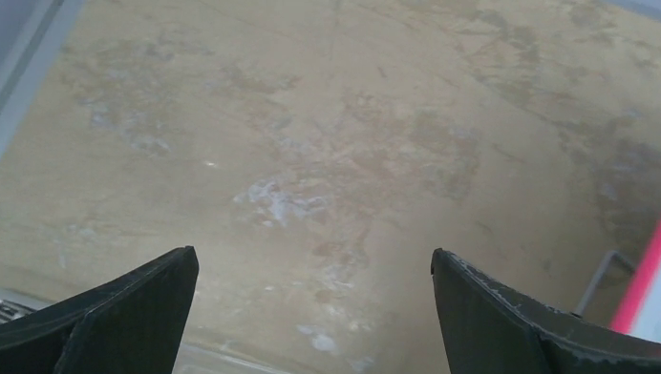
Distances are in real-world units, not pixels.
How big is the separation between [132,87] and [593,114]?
45.5 cm

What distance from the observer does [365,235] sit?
0.352m

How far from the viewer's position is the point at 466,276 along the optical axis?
113mm

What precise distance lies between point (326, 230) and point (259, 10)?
22.3cm

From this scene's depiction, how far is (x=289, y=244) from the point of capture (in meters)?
0.340

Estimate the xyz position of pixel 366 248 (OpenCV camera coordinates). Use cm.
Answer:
(3.1, 5.3, 34.9)

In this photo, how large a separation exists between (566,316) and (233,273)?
0.274m

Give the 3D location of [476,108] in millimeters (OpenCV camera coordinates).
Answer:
(145, -78, 406)

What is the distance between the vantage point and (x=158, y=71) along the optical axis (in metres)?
0.364

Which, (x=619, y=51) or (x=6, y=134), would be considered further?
(x=619, y=51)

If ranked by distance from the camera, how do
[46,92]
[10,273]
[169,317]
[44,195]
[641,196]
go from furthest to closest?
1. [641,196]
2. [46,92]
3. [44,195]
4. [10,273]
5. [169,317]

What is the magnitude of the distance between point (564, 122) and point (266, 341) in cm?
35.9

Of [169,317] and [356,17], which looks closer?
[169,317]

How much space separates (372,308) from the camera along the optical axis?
335 mm

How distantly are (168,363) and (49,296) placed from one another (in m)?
0.237

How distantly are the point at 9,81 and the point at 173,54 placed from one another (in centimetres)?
14.1

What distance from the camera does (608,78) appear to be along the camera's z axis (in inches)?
17.52

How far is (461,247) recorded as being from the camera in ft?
1.190

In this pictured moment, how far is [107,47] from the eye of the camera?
0.362 m

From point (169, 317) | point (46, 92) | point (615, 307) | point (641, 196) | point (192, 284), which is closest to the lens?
point (169, 317)

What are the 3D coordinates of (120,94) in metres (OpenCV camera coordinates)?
(-0.180, -0.079, 0.352)

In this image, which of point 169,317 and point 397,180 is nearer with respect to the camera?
point 169,317

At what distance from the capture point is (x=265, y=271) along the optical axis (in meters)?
0.330
